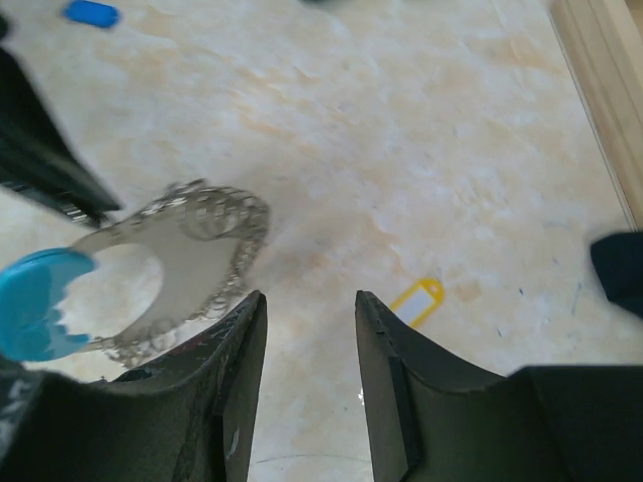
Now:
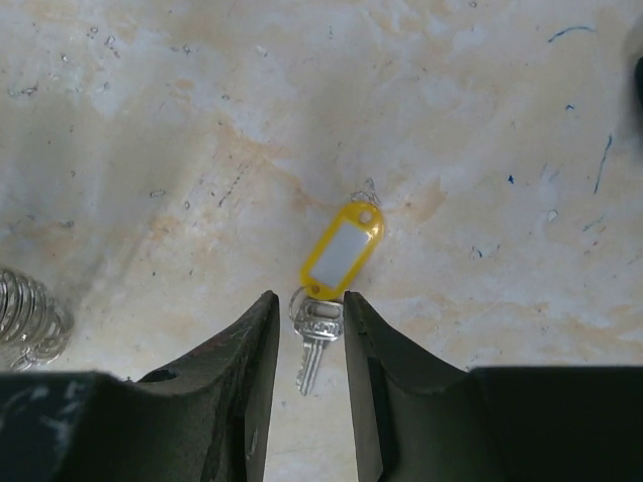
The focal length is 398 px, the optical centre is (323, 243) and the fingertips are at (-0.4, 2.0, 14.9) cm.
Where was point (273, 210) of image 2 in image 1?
[381, 270]
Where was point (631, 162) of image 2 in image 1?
[593, 302]
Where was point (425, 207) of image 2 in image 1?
[468, 294]
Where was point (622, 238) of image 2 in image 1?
[591, 350]
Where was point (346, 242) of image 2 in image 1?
[418, 300]
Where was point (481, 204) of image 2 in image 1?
[503, 302]
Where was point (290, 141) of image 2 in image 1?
[401, 237]
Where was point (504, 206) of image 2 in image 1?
[517, 307]
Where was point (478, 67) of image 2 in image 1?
[506, 227]
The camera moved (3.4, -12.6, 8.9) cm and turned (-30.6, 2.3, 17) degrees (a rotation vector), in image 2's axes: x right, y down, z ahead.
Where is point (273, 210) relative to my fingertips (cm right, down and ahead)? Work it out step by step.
Match in image 1: (381, 270)
Lens distortion: small
Corrected for the turn = (381, 270) rotated by (30.6, -2.3, -17) degrees = (342, 27)
Shift in y = 27 - 210 = -183 px
Pixels from centre = 27 - 243 = -216 px
Depth = (focal length * move down - pixels from centre * move ahead) / shift = (398 * (-12.6) - (-216) * 8.9) / (-183) = (-5014.8 - (-1922.4)) / (-183) = -3092.4 / (-183) = 16.9 cm
Right of the camera = (x - centre x) * depth / focal length = (273 - 323) * 16.9 / 398 = -2.1 cm
Down from the camera = (y - centre y) * depth / focal length = (210 - 243) * 16.9 / 398 = -1.4 cm
From the fingertips = (right, down, depth) - fingertips = (-2.1, -1.4, 16.9) - (-0.4, 2.0, 14.9) = (-1.7, -3.4, 2.0) cm
Between the fingers? no
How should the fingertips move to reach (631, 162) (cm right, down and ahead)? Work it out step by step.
Match in image 1: (593, 302)
Lens distortion: small
Corrected for the turn = (593, 302) rotated by (30.6, -2.3, -17) degrees = (574, -6)
Shift in y = -6 - 162 = -168 px
Pixels from centre = -6 - 243 = -249 px
Depth = (focal length * move down - pixels from centre * move ahead) / shift = (398 * (-12.6) - (-249) * 8.9) / (-168) = (-5014.8 - (-2216.1)) / (-168) = -2798.7 / (-168) = 16.7 cm
Right of the camera ≈ 13.2 cm
Down from the camera ≈ -3.5 cm
From the fingertips = (right, down, depth) - fingertips = (13.2, -3.5, 16.7) - (-0.4, 2.0, 14.9) = (13.6, -5.5, 1.8) cm
Between the fingers? no
